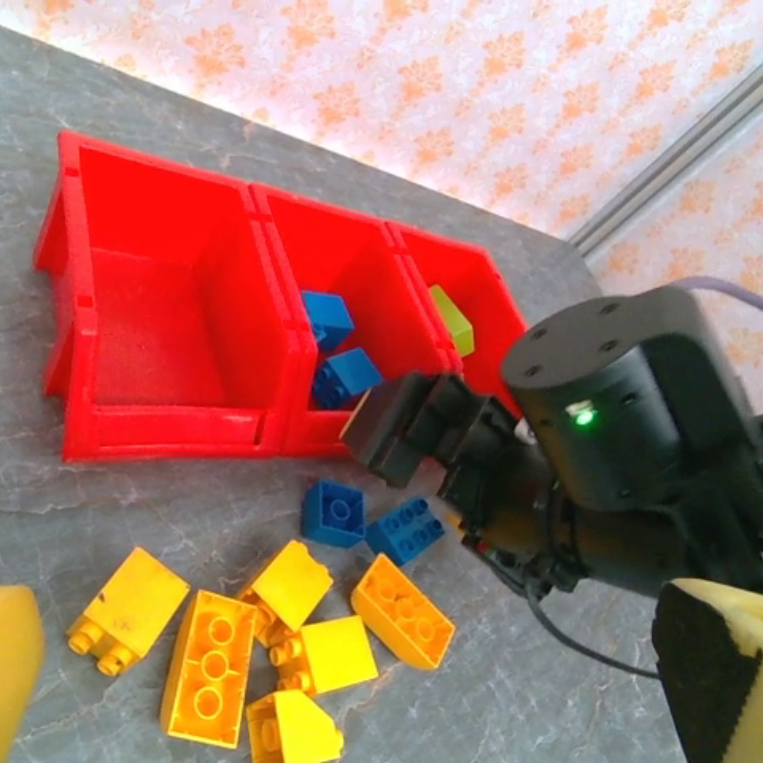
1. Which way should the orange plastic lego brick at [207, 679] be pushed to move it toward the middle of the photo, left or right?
Right.
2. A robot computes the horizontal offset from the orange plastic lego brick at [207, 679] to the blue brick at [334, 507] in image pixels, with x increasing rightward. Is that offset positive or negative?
Positive.
